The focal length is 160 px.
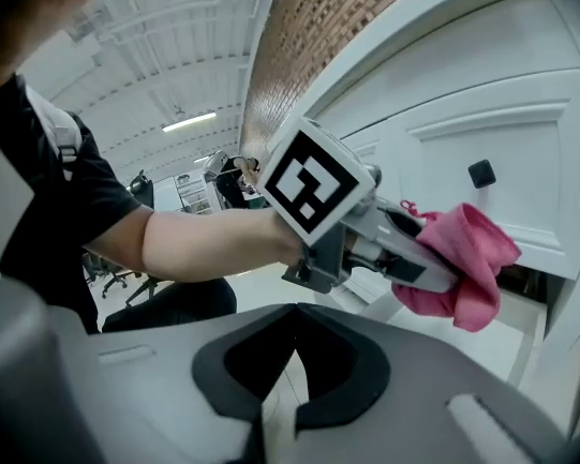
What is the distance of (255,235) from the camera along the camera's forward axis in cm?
15.3

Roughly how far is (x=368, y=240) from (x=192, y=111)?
15.399 feet

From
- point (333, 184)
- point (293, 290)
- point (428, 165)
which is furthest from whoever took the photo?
point (293, 290)

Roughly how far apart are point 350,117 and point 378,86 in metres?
0.097

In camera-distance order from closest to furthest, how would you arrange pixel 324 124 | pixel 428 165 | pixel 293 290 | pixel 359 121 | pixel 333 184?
1. pixel 333 184
2. pixel 428 165
3. pixel 359 121
4. pixel 324 124
5. pixel 293 290

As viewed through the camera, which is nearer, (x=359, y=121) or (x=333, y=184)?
(x=333, y=184)

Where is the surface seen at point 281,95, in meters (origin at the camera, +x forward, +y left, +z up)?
(1.420, 0.105, 1.459)

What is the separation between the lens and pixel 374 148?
0.271m

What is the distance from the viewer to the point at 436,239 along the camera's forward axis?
3.94 inches

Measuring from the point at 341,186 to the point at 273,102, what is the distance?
7.277 ft

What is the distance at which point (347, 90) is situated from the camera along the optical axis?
26.1 centimetres

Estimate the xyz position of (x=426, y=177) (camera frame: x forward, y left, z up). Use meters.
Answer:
(0.198, -0.213, 0.085)

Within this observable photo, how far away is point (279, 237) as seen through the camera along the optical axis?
14.5 cm

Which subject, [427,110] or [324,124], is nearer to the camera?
[427,110]

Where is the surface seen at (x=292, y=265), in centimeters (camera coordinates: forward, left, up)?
(17.6, -0.2, -3.7)

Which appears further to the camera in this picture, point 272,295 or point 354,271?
point 272,295

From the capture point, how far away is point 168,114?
2.679 m

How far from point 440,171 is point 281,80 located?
1.891 metres

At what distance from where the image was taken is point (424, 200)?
8.50 inches

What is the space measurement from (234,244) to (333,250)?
0.100m

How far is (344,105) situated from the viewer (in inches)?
11.36

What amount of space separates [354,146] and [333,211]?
0.306 meters

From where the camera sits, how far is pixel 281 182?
0.362 ft
